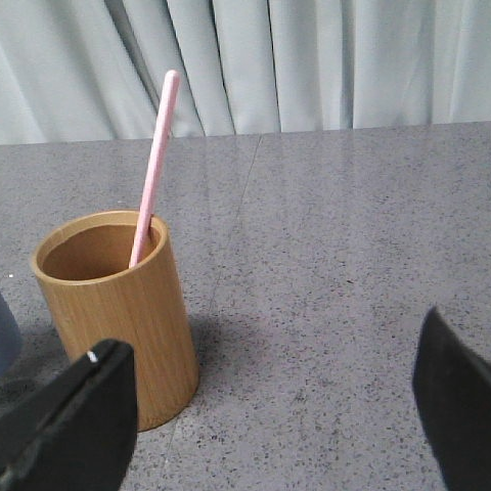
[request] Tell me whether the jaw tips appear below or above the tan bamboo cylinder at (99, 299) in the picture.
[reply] Below.
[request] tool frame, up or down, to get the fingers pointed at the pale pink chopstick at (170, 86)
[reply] Up.
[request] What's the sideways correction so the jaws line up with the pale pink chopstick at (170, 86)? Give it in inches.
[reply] Left by 2.4 in.
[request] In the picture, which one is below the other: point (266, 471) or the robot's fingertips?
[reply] Point (266, 471).
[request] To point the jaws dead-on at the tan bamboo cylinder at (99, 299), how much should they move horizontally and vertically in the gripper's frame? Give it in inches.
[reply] Left by 3.7 in, down by 2.4 in.
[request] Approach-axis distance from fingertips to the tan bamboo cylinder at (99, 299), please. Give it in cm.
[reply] Around 15.2 cm.
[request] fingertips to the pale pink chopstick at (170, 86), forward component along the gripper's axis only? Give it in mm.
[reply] Around 226 mm.
